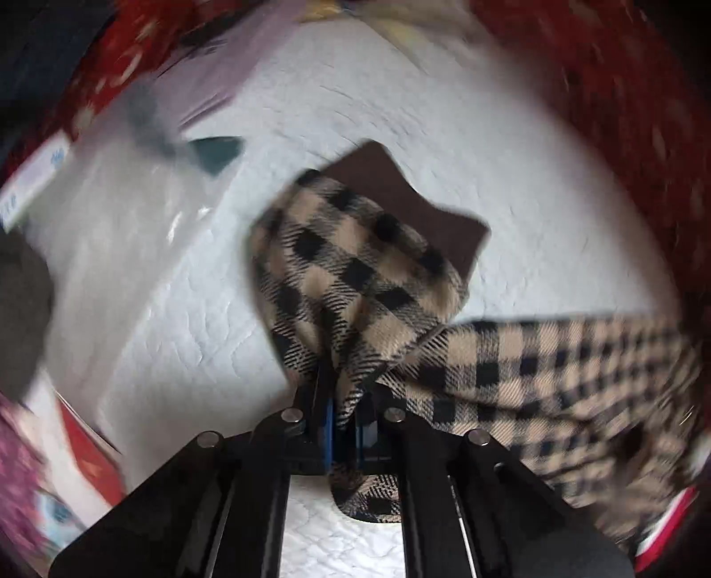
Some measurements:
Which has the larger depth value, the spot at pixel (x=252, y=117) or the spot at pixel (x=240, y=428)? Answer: The spot at pixel (x=252, y=117).
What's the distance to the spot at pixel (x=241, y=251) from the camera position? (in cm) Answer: Approx. 12.3cm.
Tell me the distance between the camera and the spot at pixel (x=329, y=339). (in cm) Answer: Approx. 10.8cm.
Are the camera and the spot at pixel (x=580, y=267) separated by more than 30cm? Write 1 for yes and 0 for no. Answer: 0
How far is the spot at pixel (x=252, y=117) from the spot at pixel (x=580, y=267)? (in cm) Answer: Approx. 22.2cm.
